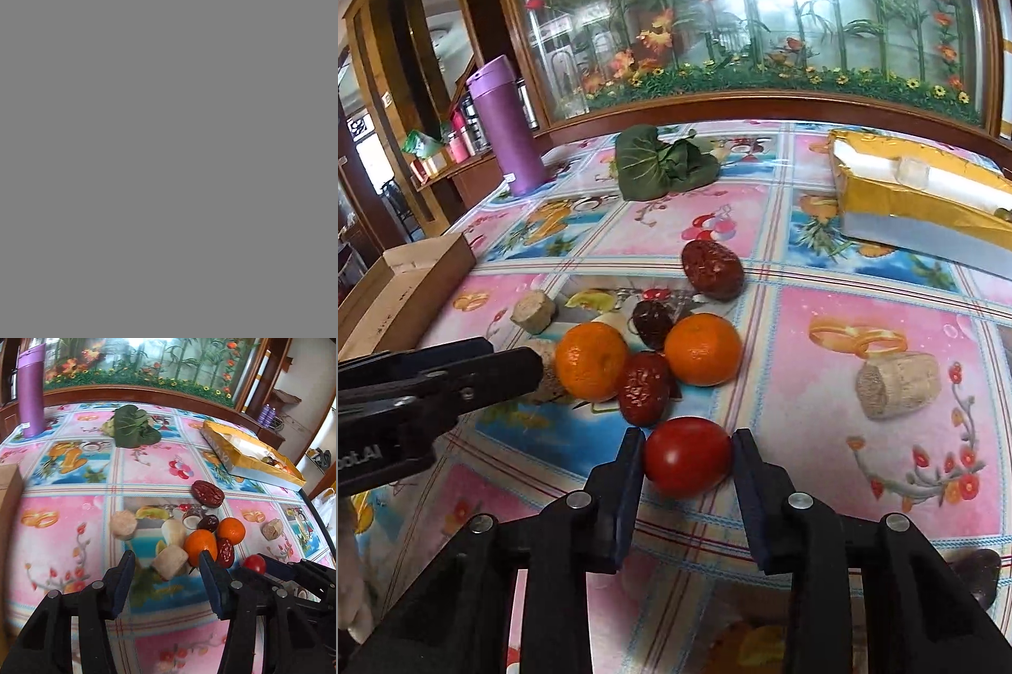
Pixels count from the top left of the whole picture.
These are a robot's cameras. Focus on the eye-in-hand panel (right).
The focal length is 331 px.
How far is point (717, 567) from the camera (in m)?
0.099
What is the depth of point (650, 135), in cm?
27.0
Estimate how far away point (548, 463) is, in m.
0.136
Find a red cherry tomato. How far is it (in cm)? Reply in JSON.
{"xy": [687, 455], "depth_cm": 10.5}
